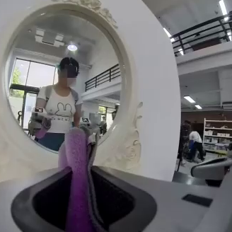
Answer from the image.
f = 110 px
Input: What distance is the point at (22, 20) from the camera at?
[1] 307 mm
[2] 163 mm
Output: 2
Input: Which one is closer to the lens, the point at (156, 109) or the point at (122, 31), in this image?
[1] the point at (156, 109)
[2] the point at (122, 31)
Output: 2
Input: Would you say the point at (66, 177) lies more than 200 mm from where the camera is?
[1] No
[2] Yes
Output: 1
Input: From where this photo was taken, how far away is the point at (156, 151)?
[1] 1420 mm
[2] 353 mm
[3] 176 mm
[4] 708 mm
Output: 4
Input: Does the point at (158, 84) sit beyond the 1000 mm mark from the camera?
[1] Yes
[2] No
Output: 2
Input: What is the distance between the point at (156, 109) and the point at (158, 84), measured point to point?
[1] 251 mm
[2] 169 mm
[3] 113 mm
[4] 375 mm
Output: 2
Input: Estimate the real-world distance between the point at (122, 31) and the point at (156, 151).
[1] 717 mm
[2] 1365 mm
[3] 377 mm
Output: 1
